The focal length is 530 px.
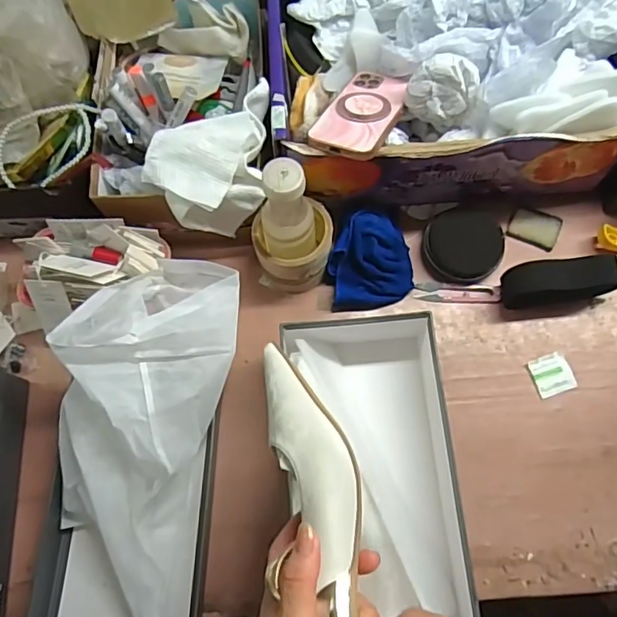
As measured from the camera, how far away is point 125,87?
589 millimetres

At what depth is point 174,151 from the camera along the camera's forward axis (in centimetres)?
55.5

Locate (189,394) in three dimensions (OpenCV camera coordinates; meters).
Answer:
(-0.117, 0.084, 0.521)

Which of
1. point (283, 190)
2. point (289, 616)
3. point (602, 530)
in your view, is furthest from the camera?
point (602, 530)

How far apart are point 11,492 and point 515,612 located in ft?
3.295

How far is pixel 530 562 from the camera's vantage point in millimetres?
540

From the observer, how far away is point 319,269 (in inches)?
23.80

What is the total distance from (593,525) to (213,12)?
0.723 metres

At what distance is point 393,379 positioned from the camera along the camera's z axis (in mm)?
607

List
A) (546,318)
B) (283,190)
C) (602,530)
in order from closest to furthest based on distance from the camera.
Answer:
(283,190) < (602,530) < (546,318)

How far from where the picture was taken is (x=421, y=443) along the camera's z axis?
58.0 centimetres

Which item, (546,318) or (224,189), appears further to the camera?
(546,318)

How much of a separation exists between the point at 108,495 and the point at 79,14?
55.9 cm

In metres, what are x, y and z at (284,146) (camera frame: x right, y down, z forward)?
(-0.025, -0.166, 0.542)

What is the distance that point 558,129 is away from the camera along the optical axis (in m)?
0.534

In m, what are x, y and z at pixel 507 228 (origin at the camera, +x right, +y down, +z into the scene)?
(0.248, -0.101, 0.661)

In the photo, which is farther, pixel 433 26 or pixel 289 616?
pixel 433 26

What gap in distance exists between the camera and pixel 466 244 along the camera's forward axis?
625 mm

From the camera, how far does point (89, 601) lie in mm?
541

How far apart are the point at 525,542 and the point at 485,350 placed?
0.203 m

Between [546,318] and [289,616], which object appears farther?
[546,318]

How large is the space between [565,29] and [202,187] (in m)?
0.405

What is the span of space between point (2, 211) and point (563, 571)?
0.772 meters
